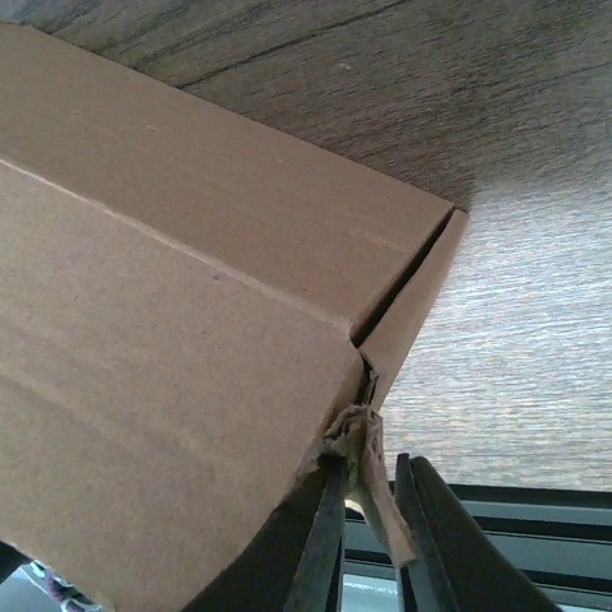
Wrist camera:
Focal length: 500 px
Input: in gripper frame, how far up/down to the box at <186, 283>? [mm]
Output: You'd move 37mm up.
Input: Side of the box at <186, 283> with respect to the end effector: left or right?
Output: Left.
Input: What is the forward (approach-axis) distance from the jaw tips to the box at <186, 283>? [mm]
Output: Around 10mm to go.
